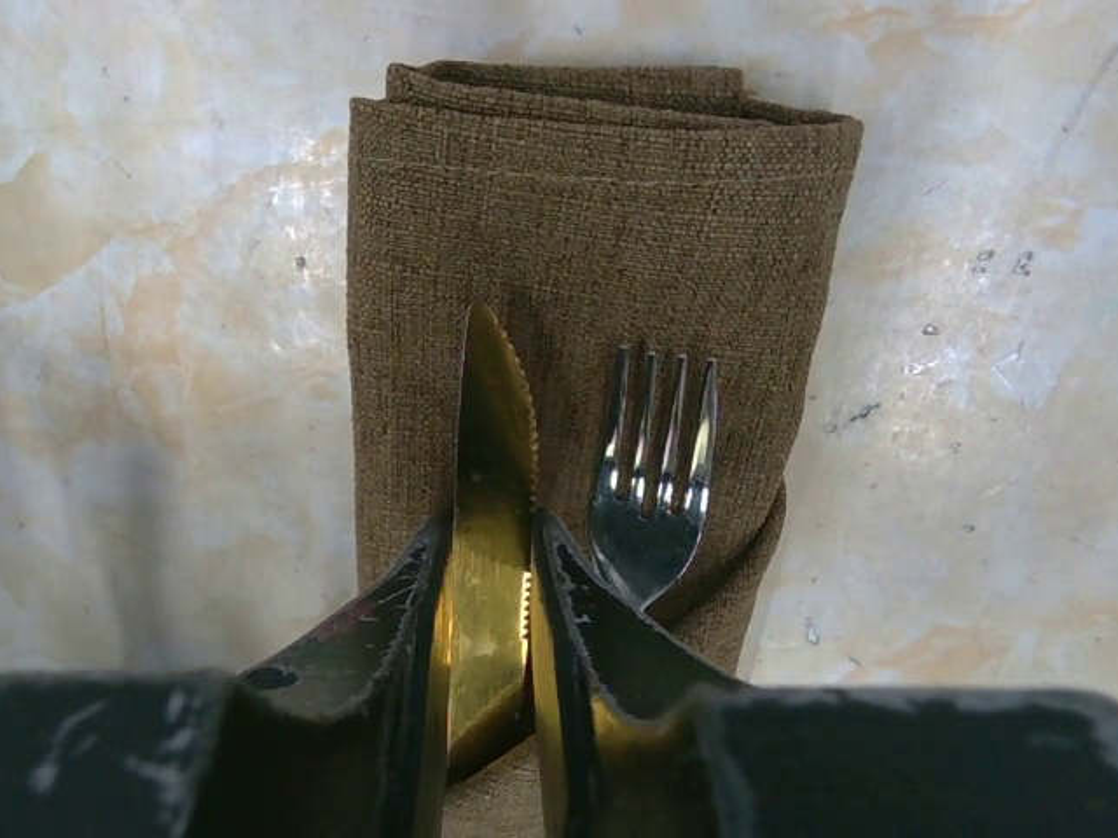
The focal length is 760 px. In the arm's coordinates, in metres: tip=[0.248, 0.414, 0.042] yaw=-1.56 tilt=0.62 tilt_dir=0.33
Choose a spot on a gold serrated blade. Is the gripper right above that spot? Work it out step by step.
Gold serrated blade: pixel (486, 576)
Going straight down, the gripper lands at: (495, 528)
Gap right in the image: about 0.002 m
Gap up in the image: about -0.004 m
Image right, in the arm's axes = (cos(yaw), sin(yaw)) = (cos(-1.56), sin(-1.56)) = (0.011, -1.000)
Image up, in the arm's axes = (-sin(yaw), cos(yaw)) = (1.000, 0.011)
Move = gap right * image right + gap up * image up = 0.002 * (0.011, -1.000) + (-0.004) * (1.000, 0.011) = (-0.004, -0.002) m
New position = tip + move = (0.248, 0.414) + (-0.004, -0.002) = (0.244, 0.412) m
Distance to move = sqrt((-0.004)^2 + (-0.002)^2) = 0.004 m
Lined up (within 0.02 m)? 0.004 < 0.02, so yes
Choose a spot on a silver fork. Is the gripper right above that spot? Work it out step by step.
Silver fork: pixel (647, 522)
Going straight down, the gripper lands at: (495, 528)
Gap right in the image: about 0.029 m
Gap up in the image: about 0.001 m
Image right, in the arm's axes = (cos(yaw), sin(yaw)) = (cos(-1.56), sin(-1.56)) = (0.011, -1.000)
Image up, in the arm's axes = (-sin(yaw), cos(yaw)) = (1.000, 0.011)
Move = gap right * image right + gap up * image up = 0.029 * (0.011, -1.000) + 0.001 * (1.000, 0.011) = (0.001, -0.029) m
New position = tip + move = (0.248, 0.414) + (0.001, -0.029) = (0.249, 0.385) m
Distance to move = sqrt(0.001^2 + (-0.029)^2) = 0.029 m
Lined up (within 0.02 m)? 0.029 >= 0.02, so no
